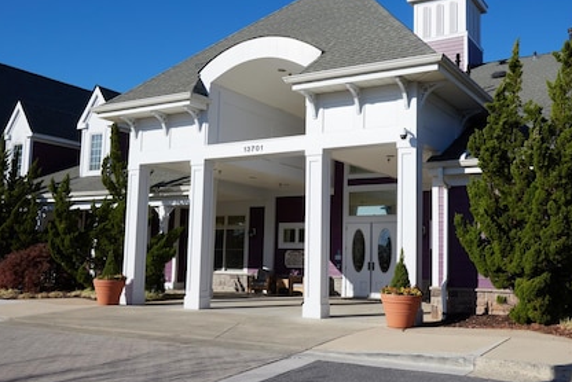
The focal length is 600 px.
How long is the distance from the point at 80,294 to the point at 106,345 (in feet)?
27.5

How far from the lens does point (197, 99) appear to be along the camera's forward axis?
15.0m

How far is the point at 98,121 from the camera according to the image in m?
24.1

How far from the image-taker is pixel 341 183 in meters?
19.5

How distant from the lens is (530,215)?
10.8m

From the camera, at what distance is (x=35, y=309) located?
567 inches

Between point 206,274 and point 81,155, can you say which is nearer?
point 206,274

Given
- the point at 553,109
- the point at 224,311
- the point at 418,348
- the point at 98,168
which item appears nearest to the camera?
the point at 418,348

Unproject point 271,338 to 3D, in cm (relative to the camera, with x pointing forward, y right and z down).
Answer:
(1023, -24, 253)

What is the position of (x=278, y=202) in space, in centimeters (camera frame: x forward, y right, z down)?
(2136, -26, 42)

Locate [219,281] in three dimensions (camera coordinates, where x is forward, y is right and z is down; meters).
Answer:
(22.37, -2.46, 3.35)

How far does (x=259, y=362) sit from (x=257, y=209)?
43.7 feet

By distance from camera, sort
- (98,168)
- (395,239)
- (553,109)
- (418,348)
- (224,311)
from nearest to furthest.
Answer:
(418,348), (553,109), (224,311), (395,239), (98,168)

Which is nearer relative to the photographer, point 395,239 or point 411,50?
point 411,50

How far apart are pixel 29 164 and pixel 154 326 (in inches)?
616

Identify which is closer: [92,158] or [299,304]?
[299,304]

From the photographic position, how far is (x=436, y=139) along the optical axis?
13.4 m

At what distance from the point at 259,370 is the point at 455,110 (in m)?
8.95

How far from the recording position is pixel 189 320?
1255cm

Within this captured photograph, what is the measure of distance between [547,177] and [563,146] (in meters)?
0.65

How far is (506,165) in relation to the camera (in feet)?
37.4

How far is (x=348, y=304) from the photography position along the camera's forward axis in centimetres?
1641

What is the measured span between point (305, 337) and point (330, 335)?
0.45 metres
